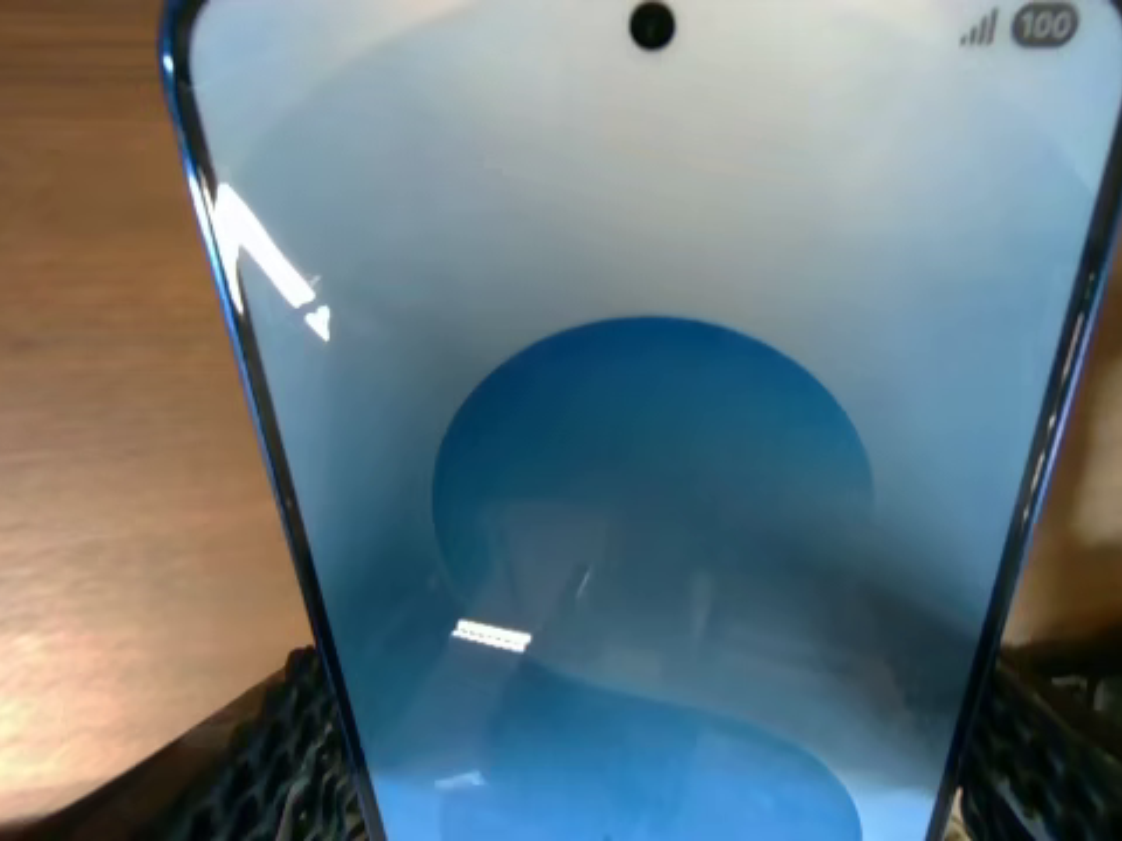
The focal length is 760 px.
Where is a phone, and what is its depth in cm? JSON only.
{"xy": [662, 255], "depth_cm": 6.7}
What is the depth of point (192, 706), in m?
0.356
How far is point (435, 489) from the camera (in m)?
0.077
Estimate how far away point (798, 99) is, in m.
0.061
